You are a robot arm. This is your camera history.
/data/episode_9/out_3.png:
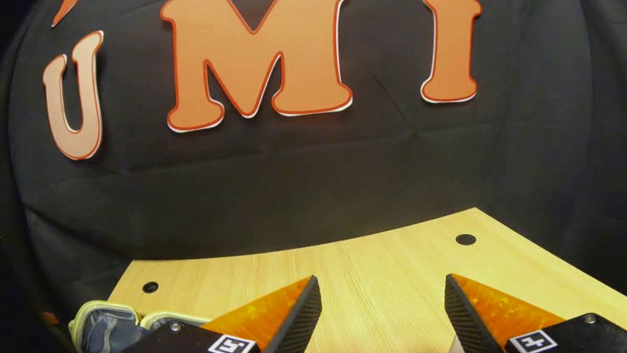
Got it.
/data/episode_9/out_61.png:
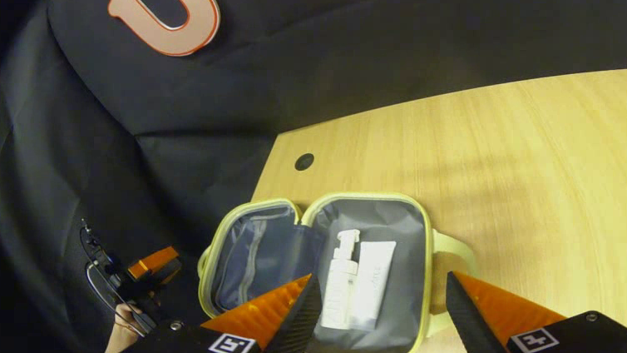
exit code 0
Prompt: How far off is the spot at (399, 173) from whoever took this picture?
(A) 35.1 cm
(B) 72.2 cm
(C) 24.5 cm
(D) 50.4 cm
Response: D

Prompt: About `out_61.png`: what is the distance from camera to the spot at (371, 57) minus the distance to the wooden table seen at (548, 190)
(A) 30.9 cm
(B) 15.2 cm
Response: B

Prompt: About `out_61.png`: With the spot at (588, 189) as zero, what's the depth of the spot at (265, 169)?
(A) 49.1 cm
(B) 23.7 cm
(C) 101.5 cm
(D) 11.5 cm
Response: A

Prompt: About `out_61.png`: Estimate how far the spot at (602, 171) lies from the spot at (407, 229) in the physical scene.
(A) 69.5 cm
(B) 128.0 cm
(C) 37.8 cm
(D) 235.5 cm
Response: C

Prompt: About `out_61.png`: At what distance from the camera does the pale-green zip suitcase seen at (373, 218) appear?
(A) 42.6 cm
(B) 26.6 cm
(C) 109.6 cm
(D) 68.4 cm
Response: A

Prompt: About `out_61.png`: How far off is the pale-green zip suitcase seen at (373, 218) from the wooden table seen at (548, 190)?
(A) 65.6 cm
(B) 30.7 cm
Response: B

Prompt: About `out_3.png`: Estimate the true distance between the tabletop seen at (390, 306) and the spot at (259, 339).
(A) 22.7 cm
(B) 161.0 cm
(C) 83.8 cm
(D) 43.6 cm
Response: D

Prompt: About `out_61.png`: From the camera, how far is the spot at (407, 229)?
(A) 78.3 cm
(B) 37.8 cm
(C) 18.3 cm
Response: B

